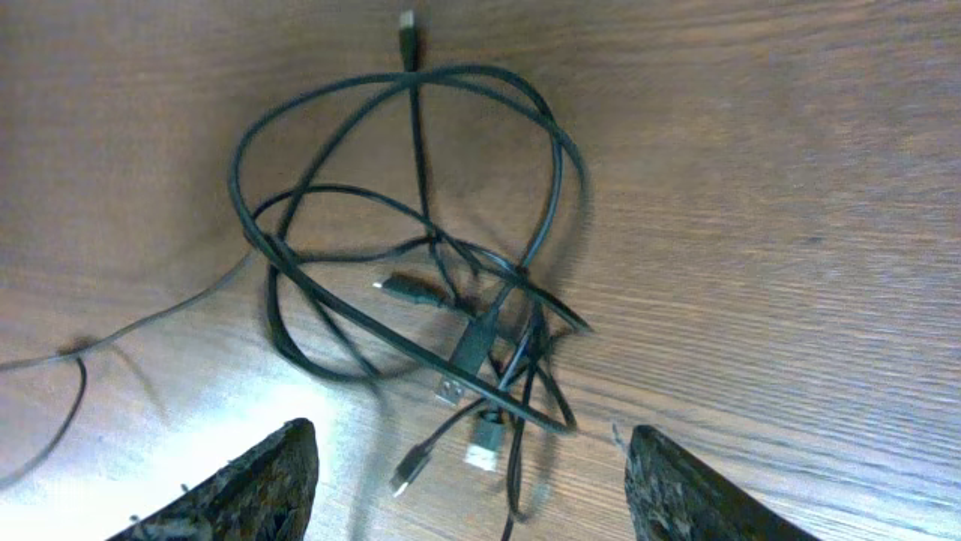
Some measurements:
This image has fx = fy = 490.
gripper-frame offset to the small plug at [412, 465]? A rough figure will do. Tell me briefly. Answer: Travel 36 mm left, 135 mm down and 124 mm forward.
